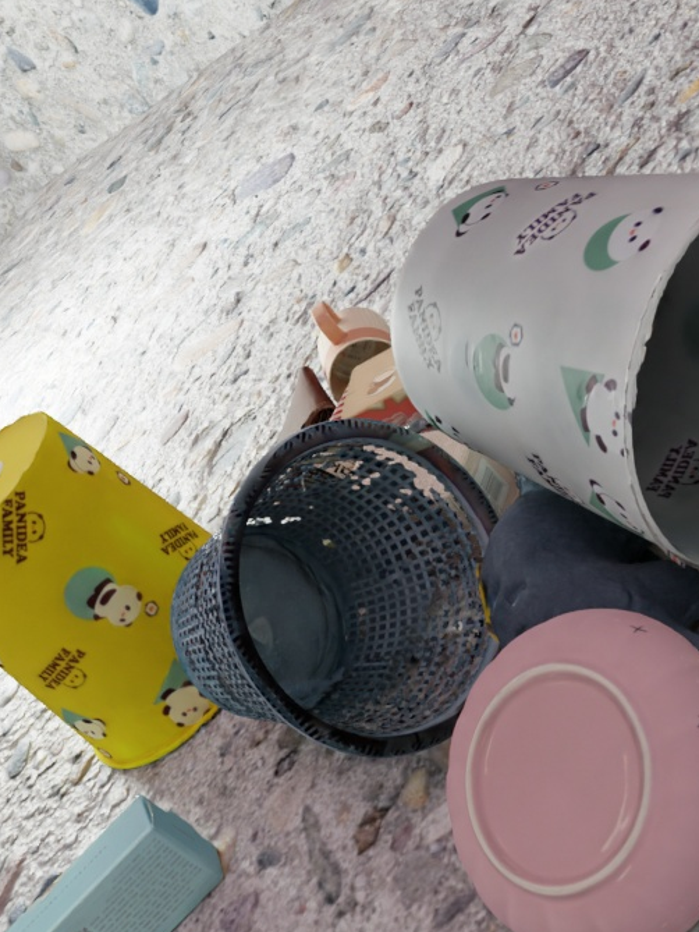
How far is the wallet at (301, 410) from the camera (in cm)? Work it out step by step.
Edges: (303, 364), (277, 446)
Actual size ~ 8.4 cm
Apparent size = sqrt((303 - 277)**2 + (446 - 364)**2) = 86 px
Focal length ~ 1280 px
Distance = focal length * actual size / apparent size = 1280 * 8.4 / 86 = 125.0 cm
